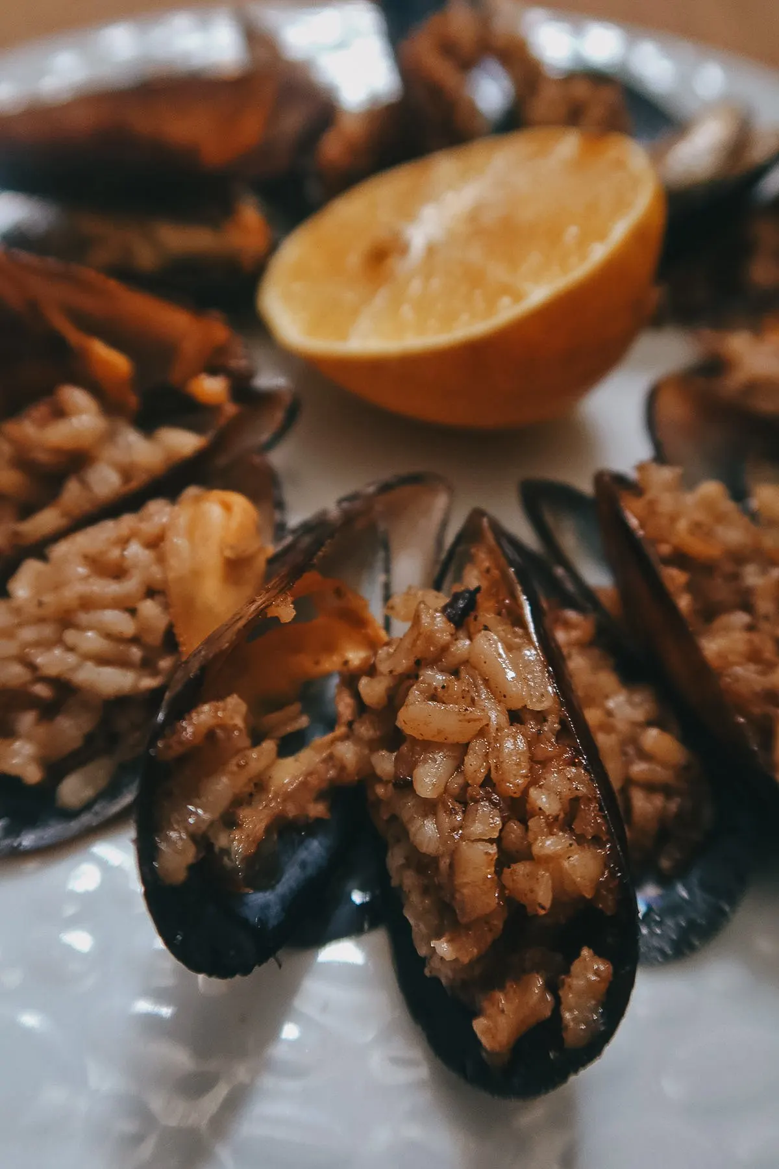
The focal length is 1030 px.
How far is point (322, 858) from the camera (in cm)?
12.9
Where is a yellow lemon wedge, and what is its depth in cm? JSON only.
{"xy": [476, 277], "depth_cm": 17.4}
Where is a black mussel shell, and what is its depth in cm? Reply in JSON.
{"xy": [590, 927], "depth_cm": 11.5}
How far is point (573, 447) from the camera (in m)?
0.19
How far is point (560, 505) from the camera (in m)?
0.17
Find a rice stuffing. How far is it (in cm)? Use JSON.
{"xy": [488, 814], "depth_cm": 11.3}
